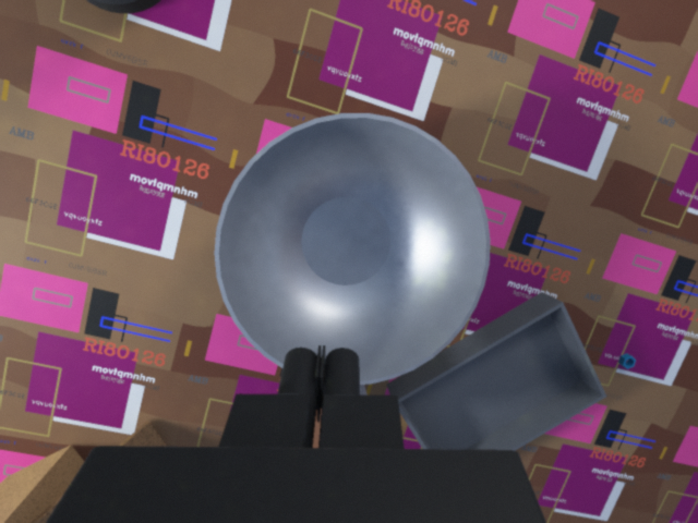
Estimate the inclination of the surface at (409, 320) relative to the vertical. Approx. 31°.
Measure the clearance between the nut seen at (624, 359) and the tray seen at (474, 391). Approx. 4.0cm.
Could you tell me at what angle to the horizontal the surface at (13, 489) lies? Approx. 90°.
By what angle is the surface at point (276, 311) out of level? Approx. 57°.
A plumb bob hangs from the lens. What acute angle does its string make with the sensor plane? Approx. 76°.
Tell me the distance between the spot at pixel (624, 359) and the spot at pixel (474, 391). Approx. 15.9cm.
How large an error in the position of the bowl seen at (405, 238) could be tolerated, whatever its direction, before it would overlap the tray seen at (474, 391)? Approx. 5.4cm.
